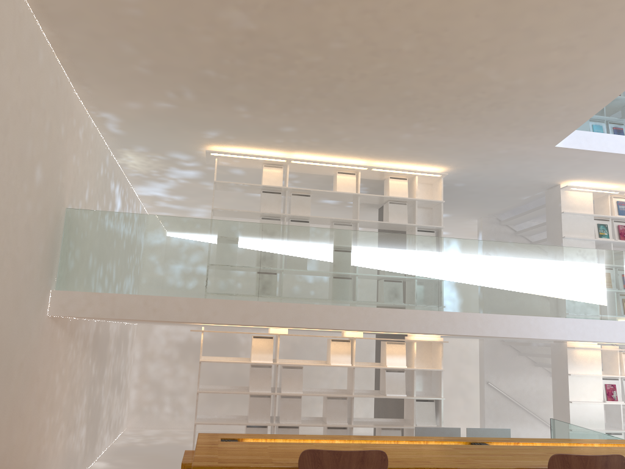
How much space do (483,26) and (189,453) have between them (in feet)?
14.7

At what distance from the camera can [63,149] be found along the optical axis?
15.8 ft

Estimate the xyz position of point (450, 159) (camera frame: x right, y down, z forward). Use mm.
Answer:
(1648, -891, 6452)

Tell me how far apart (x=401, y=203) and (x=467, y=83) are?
233 centimetres

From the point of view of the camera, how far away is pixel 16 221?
12.7ft

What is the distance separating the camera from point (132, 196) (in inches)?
334

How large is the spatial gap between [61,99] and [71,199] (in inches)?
38.4

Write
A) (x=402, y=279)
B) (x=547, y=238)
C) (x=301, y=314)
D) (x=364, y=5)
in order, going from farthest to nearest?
(x=547, y=238), (x=402, y=279), (x=301, y=314), (x=364, y=5)

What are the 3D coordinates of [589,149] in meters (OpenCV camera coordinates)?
(3.04, -0.93, 5.95)

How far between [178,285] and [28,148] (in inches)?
69.2

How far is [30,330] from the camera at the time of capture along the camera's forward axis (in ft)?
14.2

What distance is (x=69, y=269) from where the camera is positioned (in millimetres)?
4919

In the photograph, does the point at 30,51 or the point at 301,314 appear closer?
the point at 30,51

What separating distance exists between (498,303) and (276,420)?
2831 millimetres

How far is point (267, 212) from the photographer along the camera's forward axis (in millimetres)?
6499

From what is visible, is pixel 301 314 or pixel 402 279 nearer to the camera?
pixel 301 314

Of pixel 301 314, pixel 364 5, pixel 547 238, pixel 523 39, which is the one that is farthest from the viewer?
pixel 547 238

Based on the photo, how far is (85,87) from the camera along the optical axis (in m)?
4.96

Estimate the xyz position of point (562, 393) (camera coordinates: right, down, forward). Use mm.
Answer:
(3147, 2002, 6816)

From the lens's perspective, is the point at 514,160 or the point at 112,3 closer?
the point at 112,3

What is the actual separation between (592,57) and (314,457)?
149 inches

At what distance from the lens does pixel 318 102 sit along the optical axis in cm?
510

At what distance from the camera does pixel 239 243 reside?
206 inches
